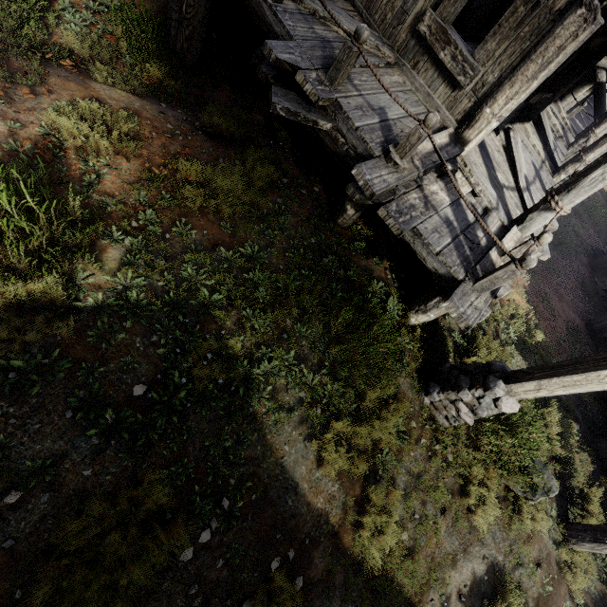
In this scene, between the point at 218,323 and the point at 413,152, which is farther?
the point at 413,152

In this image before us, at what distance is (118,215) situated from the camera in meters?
3.65

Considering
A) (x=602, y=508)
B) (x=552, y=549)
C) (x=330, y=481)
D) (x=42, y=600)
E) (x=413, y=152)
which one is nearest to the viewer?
(x=42, y=600)

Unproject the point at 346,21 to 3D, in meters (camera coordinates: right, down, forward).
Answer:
(0.73, -4.78, 5.14)

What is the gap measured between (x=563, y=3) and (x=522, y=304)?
607 cm

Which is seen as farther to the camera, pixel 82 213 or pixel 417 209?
pixel 417 209

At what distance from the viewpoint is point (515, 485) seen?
529 cm

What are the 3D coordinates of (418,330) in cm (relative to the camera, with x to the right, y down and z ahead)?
(198, 47, 523)

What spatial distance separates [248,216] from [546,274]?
34.5 ft

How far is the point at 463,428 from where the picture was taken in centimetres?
527

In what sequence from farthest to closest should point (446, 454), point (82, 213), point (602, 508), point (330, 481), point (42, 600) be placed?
point (602, 508)
point (446, 454)
point (330, 481)
point (82, 213)
point (42, 600)

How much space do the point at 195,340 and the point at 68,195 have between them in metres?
1.98

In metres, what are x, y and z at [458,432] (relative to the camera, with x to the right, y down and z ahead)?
(2.59, 2.15, 5.07)

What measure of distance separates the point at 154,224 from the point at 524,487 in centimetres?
712

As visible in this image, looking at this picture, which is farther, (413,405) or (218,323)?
(413,405)

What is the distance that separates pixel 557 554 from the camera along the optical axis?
5.79 meters

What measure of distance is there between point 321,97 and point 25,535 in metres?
5.63

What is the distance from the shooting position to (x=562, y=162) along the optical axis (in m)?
9.23

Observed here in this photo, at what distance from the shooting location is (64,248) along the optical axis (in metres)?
3.14

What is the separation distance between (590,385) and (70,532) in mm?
5430

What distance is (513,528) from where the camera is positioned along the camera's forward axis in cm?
547

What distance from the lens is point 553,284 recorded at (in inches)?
400

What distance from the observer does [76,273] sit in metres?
3.12
